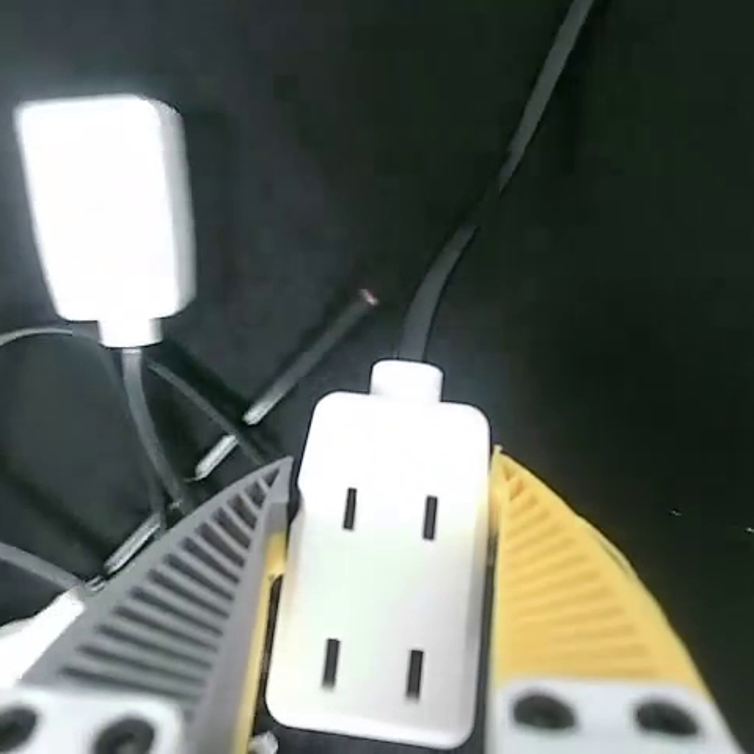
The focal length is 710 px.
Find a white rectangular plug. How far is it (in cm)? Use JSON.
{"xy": [109, 206], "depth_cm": 15.2}
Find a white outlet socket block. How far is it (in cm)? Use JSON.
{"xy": [377, 597], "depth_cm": 11.4}
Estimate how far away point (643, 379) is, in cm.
17.9
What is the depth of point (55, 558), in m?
0.20
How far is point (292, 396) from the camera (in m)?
0.18
